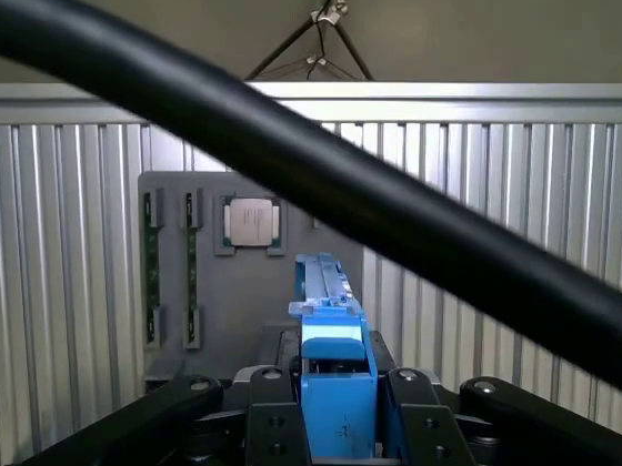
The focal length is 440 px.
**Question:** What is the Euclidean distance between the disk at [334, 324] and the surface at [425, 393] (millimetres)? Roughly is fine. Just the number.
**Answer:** 34

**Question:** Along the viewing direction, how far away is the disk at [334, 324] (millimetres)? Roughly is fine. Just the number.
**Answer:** 130

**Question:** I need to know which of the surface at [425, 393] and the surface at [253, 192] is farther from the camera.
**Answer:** surface at [253, 192]

